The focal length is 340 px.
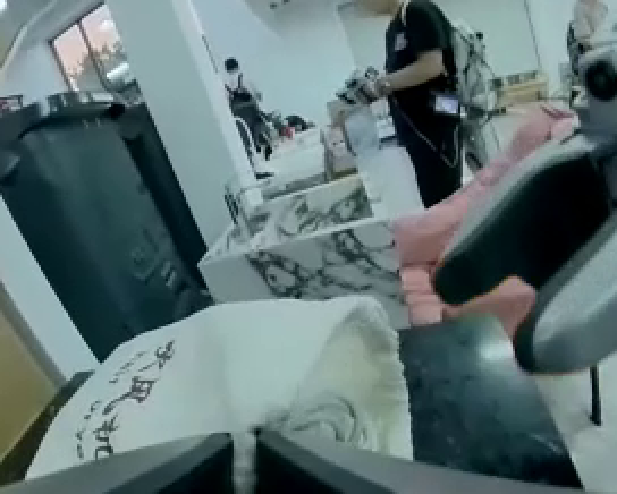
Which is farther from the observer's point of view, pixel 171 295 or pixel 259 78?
pixel 259 78

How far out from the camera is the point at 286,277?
31.19 inches

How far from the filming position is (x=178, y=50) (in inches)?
41.72

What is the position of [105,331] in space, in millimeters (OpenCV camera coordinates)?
(-536, 227, 793)

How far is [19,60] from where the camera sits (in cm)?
427.8

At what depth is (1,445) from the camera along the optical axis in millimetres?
240

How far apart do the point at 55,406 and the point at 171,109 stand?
1.111 metres

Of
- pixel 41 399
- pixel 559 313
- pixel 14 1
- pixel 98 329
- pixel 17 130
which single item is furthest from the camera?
pixel 14 1

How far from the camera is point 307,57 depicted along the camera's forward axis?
5.318m

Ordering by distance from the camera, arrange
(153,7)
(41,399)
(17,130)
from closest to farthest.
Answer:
1. (41,399)
2. (17,130)
3. (153,7)

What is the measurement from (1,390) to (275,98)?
19.072 feet

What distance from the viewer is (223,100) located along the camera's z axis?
125.5cm

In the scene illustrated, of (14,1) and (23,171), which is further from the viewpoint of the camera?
(14,1)

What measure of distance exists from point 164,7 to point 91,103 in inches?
19.23

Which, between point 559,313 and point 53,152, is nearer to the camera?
point 559,313

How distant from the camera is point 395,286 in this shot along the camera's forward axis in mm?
780

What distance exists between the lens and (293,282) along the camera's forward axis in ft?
2.606

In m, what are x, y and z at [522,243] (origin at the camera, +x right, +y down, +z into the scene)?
(0.106, -0.003, 0.161)

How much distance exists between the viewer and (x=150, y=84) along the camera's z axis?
111.0 centimetres

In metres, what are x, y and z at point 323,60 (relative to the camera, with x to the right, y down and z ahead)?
(0.314, -3.059, 5.326)

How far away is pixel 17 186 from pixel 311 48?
562.0 centimetres

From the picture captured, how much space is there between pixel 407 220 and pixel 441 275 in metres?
1.130

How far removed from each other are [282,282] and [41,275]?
20.68 inches
